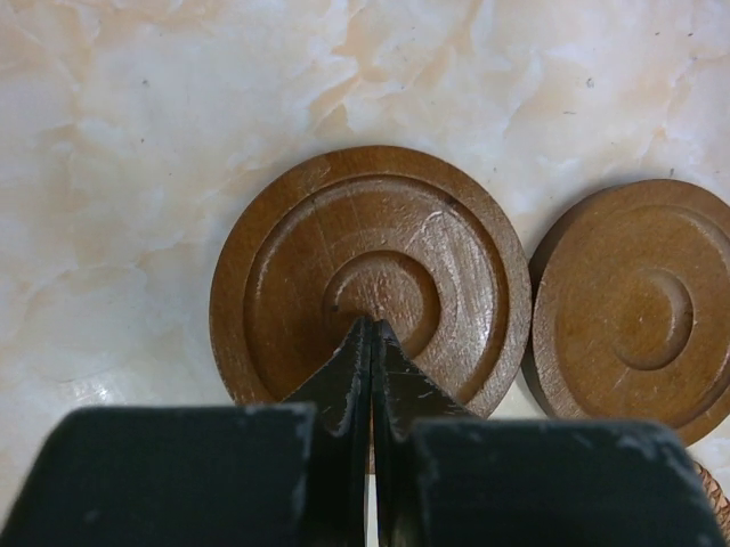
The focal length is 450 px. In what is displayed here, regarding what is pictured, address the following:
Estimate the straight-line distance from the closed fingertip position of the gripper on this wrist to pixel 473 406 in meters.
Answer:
0.046

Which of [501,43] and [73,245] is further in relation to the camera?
[501,43]

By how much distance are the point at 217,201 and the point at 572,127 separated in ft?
0.432

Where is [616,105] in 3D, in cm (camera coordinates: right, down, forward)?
(9.5, -6.5, 17.0)

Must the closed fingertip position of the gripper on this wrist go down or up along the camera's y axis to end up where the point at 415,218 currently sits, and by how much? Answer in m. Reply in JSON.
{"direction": "up", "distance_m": 0.038}

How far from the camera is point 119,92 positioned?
0.443 feet

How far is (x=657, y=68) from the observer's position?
0.567ft

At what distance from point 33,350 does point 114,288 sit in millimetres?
30

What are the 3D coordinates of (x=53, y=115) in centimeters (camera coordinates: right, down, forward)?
(-9.5, -4.8, 13.2)

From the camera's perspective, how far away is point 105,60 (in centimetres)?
13.4

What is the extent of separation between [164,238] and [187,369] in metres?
0.043

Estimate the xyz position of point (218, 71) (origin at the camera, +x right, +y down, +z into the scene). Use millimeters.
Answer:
(-48, -65, 141)

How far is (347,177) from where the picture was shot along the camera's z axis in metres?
0.141

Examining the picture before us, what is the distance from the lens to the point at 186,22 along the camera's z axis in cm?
13.8

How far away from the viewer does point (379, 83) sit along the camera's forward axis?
15.1 cm

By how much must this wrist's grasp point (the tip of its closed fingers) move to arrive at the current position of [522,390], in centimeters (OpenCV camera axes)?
(5.8, 2.6, 2.2)

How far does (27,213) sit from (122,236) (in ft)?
0.088

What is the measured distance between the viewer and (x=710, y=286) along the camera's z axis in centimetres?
17.6

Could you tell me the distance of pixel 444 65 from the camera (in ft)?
0.510

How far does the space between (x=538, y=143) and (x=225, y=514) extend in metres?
0.166

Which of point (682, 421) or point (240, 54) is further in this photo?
point (682, 421)

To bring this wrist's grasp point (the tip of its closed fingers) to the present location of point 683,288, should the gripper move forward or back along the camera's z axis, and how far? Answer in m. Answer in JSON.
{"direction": "forward", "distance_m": 0.026}

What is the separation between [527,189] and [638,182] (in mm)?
40

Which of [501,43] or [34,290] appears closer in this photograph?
[34,290]

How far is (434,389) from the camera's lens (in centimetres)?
8.9
